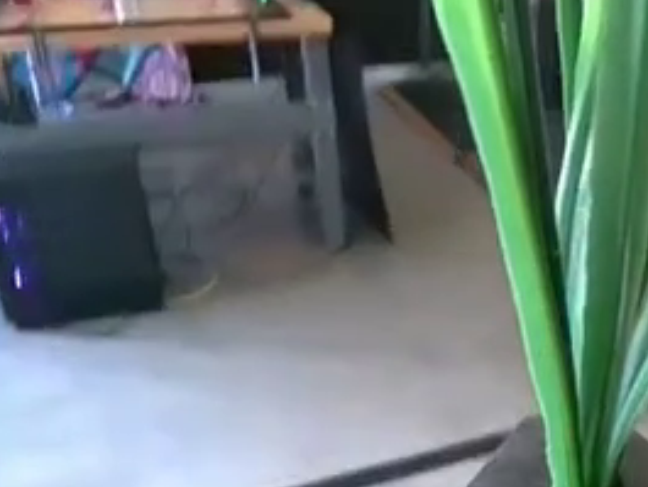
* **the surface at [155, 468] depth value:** 204.5 cm.
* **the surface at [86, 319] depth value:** 275.6 cm.
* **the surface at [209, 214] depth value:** 317.7 cm.
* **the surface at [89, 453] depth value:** 213.0 cm.
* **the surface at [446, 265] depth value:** 285.8 cm.
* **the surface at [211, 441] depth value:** 210.8 cm.
